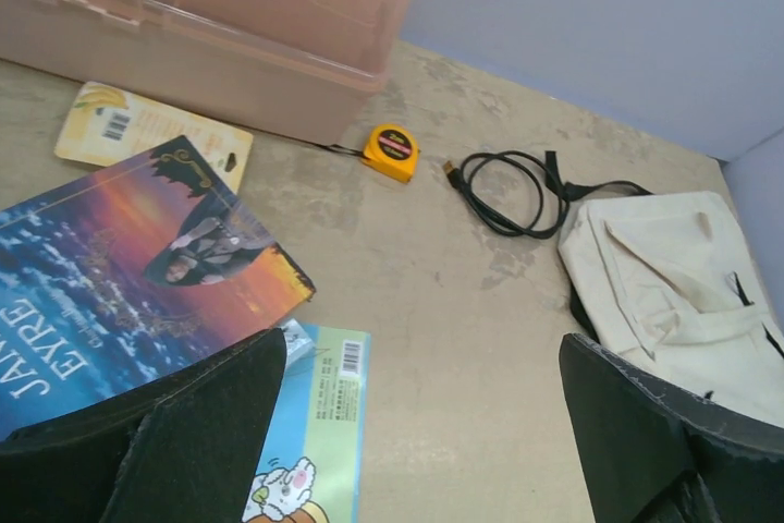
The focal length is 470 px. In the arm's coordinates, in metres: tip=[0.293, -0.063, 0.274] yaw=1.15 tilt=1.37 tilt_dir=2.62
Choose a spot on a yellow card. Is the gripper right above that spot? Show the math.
Yellow card: at (120, 124)
Where the gripper would land: (280, 448)
Gap right in the picture ≈ -0.171 m
Gap up in the picture ≈ 0.232 m
Picture right, in the arm's axes = (cos(yaw), sin(yaw)) = (cos(1.15), sin(1.15)) = (0.408, 0.913)
Picture up, in the arm's axes = (-sin(yaw), cos(yaw)) = (-0.913, 0.408)
Move = gap right * picture right + gap up * picture up = -0.171 * (0.408, 0.913) + 0.232 * (-0.913, 0.408) = (-0.282, -0.061) m
Target = tip + move = (0.293, -0.063) + (-0.282, -0.061) = (0.011, -0.124) m
Distance to move = sqrt((-0.282)^2 + (-0.061)^2) = 0.289 m
Lined up (within 0.02 m)? 0.289 >= 0.02, so no
